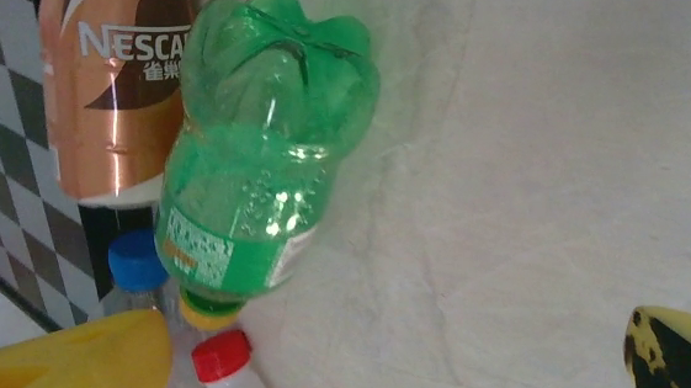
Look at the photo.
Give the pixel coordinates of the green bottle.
x=265, y=163
